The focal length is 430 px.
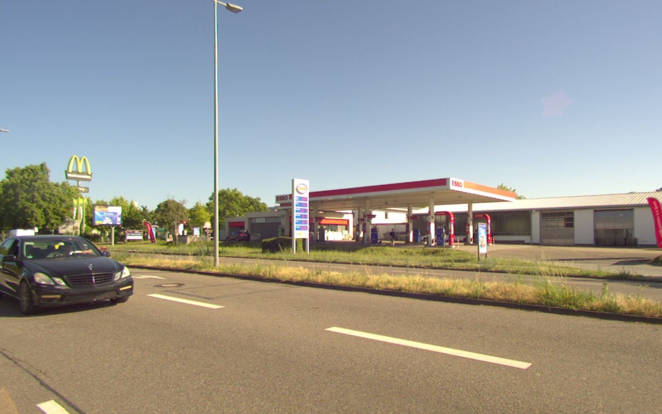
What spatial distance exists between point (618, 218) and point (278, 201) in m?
39.1

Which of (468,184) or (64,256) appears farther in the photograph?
(468,184)

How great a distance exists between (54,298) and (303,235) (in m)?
30.0

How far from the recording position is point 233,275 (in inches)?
577

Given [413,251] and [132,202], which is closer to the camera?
[413,251]

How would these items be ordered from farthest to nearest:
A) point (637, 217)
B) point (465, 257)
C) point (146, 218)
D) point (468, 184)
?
1. point (146, 218)
2. point (637, 217)
3. point (468, 184)
4. point (465, 257)

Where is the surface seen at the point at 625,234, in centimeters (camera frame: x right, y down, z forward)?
(3352, 300, 4841)

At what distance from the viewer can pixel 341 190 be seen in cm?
4551

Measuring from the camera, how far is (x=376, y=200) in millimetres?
46707

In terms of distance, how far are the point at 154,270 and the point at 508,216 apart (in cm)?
4962

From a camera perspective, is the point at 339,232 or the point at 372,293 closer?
the point at 372,293

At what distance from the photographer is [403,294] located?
32.5 ft

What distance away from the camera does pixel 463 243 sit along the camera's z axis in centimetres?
5967

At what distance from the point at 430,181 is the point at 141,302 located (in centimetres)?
3195

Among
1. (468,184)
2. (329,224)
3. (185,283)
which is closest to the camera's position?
(185,283)

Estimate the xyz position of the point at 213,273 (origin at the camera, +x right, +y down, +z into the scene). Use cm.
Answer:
(-411, 229, 1527)

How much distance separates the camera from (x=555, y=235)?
5295 cm

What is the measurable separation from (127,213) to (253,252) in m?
45.0

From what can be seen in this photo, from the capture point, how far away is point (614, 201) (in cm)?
5053

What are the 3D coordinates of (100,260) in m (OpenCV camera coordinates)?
(-5.08, 1.16, 9.68)

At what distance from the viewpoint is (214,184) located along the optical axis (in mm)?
16432

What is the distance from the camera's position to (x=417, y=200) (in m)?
48.2

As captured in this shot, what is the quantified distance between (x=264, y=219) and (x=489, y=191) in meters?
33.9
